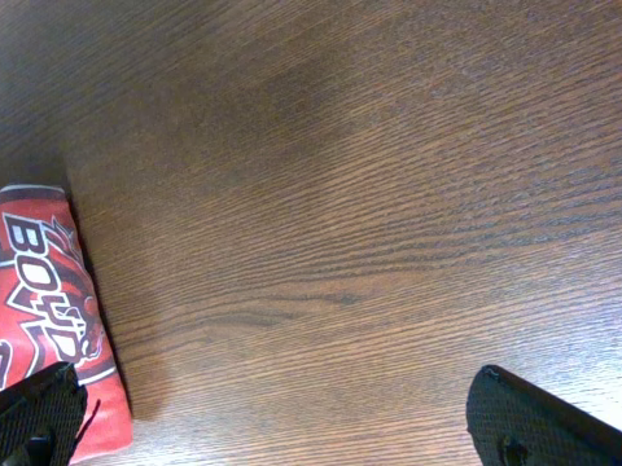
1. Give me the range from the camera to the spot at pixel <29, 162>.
29.4 centimetres.
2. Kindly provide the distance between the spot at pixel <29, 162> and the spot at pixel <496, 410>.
33.3 centimetres.
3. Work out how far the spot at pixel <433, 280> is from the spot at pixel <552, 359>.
6.5 centimetres.
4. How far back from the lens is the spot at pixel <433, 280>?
22.3 centimetres.
